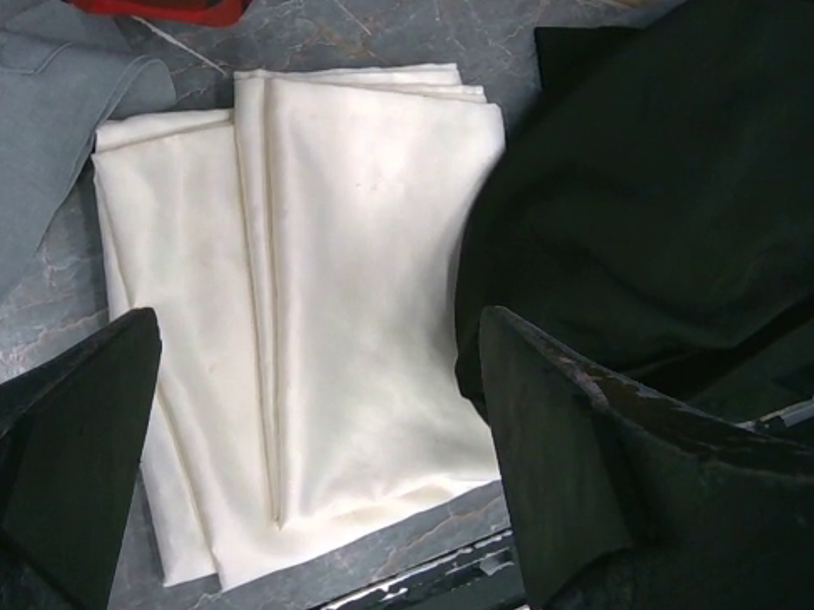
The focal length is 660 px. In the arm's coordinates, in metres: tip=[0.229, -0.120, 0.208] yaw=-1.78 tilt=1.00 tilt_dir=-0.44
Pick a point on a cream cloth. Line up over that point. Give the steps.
Cream cloth: pixel (288, 238)
Going straight down, the gripper lands at: (193, 301)
Gap right in the picture: about 0.047 m
Gap up in the picture: about 0.031 m
Picture right, in the arm's axes = (cos(yaw), sin(yaw)) = (cos(-1.78), sin(-1.78)) = (-0.208, -0.978)
Picture up, in the arm's axes = (-sin(yaw), cos(yaw)) = (0.978, -0.208)
Move = gap right * picture right + gap up * picture up = 0.047 * (-0.208, -0.978) + 0.031 * (0.978, -0.208) = (0.021, -0.052) m
Target = tip + move = (0.229, -0.120) + (0.021, -0.052) = (0.250, -0.172) m
Distance to move = sqrt(0.021^2 + (-0.052)^2) = 0.056 m
Lined up before moving (within 0.02 m)? 0.056 >= 0.02, so no
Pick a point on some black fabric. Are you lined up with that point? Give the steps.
Black fabric: pixel (659, 218)
Going straight down, the gripper lands at: (193, 301)
Gap right in the picture: about 0.259 m
Gap up in the picture: about 0.046 m
Picture right, in the arm's axes = (cos(yaw), sin(yaw)) = (cos(-1.78), sin(-1.78)) = (-0.208, -0.978)
Picture up, in the arm's axes = (-sin(yaw), cos(yaw)) = (0.978, -0.208)
Move = gap right * picture right + gap up * picture up = 0.259 * (-0.208, -0.978) + 0.046 * (0.978, -0.208) = (-0.009, -0.263) m
Target = tip + move = (0.229, -0.120) + (-0.009, -0.263) = (0.220, -0.383) m
Distance to move = sqrt((-0.009)^2 + (-0.263)^2) = 0.263 m
Lined up (within 0.02 m)? 0.263 >= 0.02, so no
